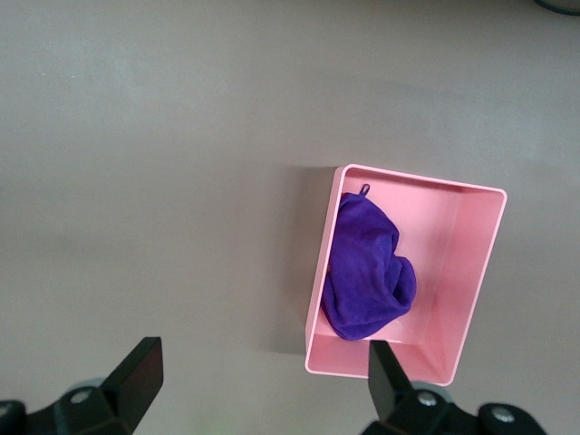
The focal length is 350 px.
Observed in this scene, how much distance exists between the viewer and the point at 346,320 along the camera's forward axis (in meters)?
0.595

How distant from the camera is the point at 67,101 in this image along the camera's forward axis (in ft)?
1.713

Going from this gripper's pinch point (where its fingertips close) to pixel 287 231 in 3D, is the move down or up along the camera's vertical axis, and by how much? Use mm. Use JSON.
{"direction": "up", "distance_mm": 39}

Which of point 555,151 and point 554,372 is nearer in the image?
point 555,151

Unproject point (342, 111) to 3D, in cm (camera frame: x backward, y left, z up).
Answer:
(-55.2, -7.9, 16.9)

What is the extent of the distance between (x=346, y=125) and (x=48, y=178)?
1.562ft

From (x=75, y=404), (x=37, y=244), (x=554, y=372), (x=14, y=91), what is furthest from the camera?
(x=554, y=372)

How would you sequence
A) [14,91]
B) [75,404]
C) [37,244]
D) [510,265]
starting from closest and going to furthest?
1. [75,404]
2. [14,91]
3. [37,244]
4. [510,265]

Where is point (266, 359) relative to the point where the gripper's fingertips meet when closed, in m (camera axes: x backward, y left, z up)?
(-0.476, 0.036, -0.197)

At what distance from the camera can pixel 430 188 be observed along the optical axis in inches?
23.15

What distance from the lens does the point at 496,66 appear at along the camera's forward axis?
0.552m

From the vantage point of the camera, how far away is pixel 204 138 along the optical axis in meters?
0.546

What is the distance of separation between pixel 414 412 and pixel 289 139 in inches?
19.45

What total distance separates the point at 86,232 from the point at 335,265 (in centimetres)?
41.0

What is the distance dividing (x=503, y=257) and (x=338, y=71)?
437mm

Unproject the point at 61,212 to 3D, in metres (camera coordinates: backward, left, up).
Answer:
(-0.556, 0.370, 0.010)

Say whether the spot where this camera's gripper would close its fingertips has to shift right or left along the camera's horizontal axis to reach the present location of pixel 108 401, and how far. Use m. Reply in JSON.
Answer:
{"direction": "left", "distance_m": 0.048}

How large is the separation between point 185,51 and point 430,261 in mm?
526

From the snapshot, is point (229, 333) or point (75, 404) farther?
point (229, 333)

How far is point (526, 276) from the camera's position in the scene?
63.6 cm

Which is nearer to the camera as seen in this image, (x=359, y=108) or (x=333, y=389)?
(x=359, y=108)

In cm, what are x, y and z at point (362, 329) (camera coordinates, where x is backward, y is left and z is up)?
(-61.2, -12.4, -19.3)

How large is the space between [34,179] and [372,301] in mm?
572

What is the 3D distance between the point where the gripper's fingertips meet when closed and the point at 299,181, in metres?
0.426

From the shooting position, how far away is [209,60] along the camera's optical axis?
0.523 m

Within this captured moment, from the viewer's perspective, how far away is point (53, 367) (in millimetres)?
615

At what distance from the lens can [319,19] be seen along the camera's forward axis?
0.521m
